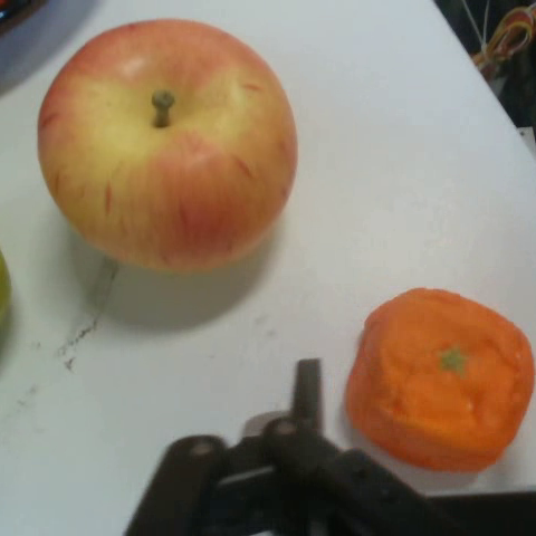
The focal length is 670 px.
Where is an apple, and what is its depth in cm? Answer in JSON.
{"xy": [168, 145], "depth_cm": 18.1}
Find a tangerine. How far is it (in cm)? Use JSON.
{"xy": [440, 377], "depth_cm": 20.2}
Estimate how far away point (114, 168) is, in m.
0.18
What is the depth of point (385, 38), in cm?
28.4
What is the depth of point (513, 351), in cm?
20.7
